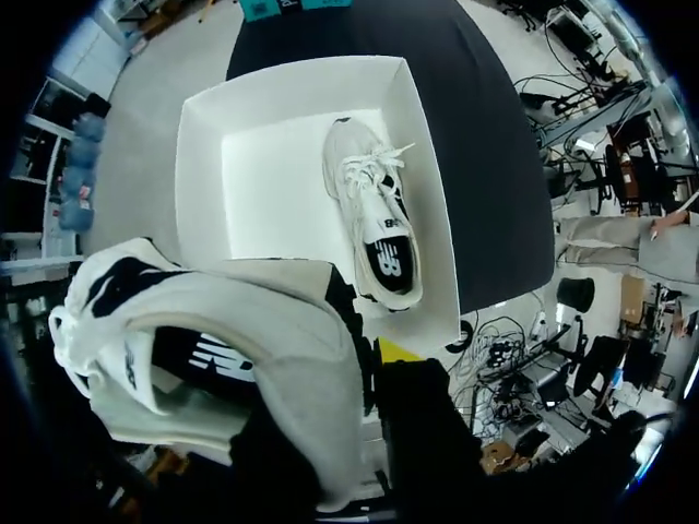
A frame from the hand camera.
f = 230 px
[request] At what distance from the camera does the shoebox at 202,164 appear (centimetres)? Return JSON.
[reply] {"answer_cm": 26.7}
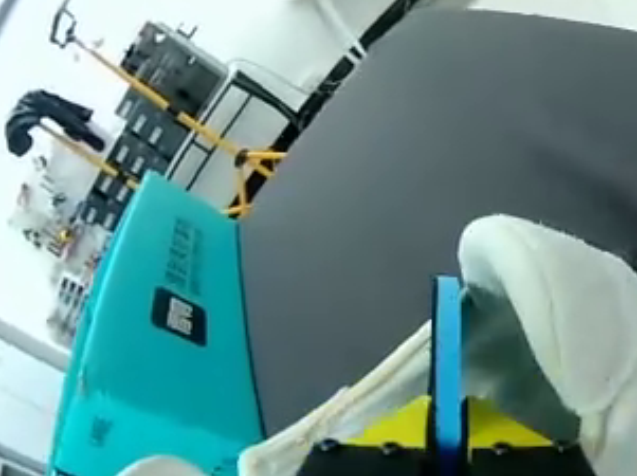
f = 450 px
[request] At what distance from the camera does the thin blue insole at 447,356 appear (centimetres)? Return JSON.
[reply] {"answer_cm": 10.6}
